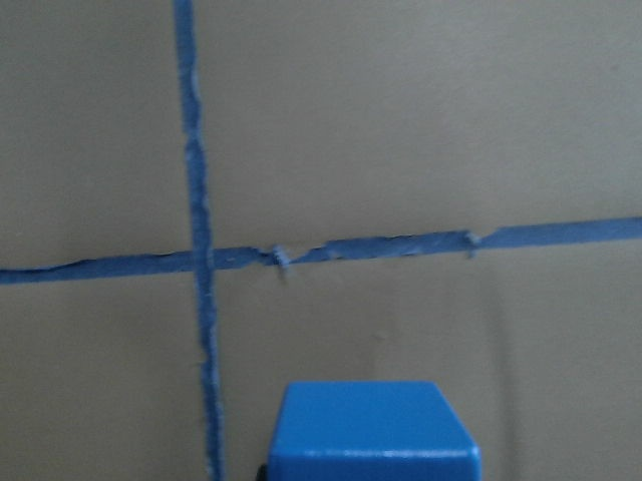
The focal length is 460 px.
Estimate the distance between the camera and pixel (490, 279). Measure in cm. Number only.

21.5

Give the depth of pixel (372, 203) relative to the camera. Measure in cm. Number only.

22.0

Determine whether pixel (210, 49) is located at a distance greater than 10 centimeters from the camera.

yes

Give me the depth of pixel (223, 262). Measure in cm. Number only.

22.3

Give me the range from the camera to pixel (387, 325). Measure in cm. Number only.

21.6

Estimate how far from the lens pixel (494, 153) is. Measure in cm. Number only.

21.9

